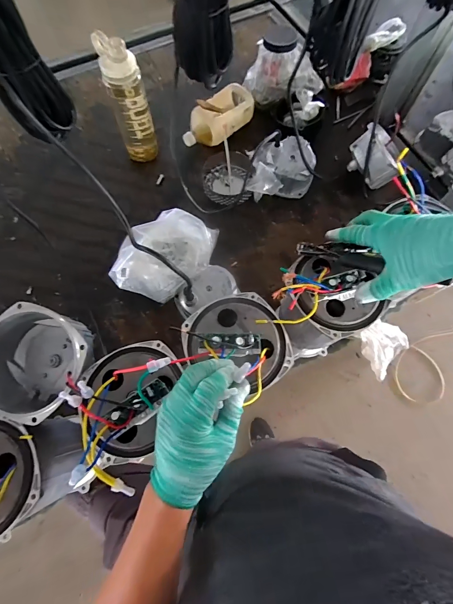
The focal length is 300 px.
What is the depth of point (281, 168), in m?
0.694
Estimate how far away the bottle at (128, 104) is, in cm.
67.6
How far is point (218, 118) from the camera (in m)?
0.751
